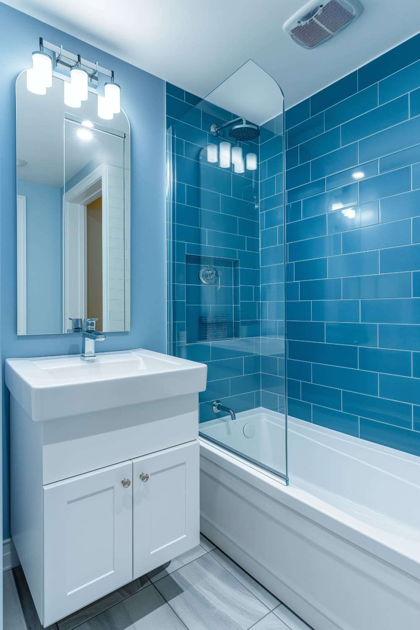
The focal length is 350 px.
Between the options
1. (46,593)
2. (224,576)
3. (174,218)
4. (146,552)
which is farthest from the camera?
(174,218)

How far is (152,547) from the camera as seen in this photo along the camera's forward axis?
1338mm

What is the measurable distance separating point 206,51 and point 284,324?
5.02 feet

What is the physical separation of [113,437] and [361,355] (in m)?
1.51

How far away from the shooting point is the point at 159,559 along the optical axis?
1.36 meters

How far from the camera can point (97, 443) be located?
1.21 meters

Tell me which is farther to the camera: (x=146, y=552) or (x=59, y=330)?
(x=59, y=330)

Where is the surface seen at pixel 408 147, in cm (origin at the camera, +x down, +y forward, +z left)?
(-88, 185, -104)

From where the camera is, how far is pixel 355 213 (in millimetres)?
2100

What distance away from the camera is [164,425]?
1.39 m

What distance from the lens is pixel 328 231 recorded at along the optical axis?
2.25m

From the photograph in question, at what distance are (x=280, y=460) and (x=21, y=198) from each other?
5.43 feet

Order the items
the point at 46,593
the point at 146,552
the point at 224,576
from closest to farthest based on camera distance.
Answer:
1. the point at 46,593
2. the point at 146,552
3. the point at 224,576

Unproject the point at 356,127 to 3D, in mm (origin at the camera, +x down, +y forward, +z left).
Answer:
(-1105, 2074, -861)

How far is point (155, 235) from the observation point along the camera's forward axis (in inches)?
83.1

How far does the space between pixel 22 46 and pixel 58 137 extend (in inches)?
16.0

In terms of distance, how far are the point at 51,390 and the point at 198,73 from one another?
1.97 meters

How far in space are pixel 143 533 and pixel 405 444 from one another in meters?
1.43

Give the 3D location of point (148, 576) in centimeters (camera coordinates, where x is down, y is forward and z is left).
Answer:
(120, 162, 28)

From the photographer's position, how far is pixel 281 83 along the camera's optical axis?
7.29ft

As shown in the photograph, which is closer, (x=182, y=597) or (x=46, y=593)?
(x=46, y=593)

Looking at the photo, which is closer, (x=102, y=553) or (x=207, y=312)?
(x=102, y=553)

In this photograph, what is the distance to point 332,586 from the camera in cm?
124
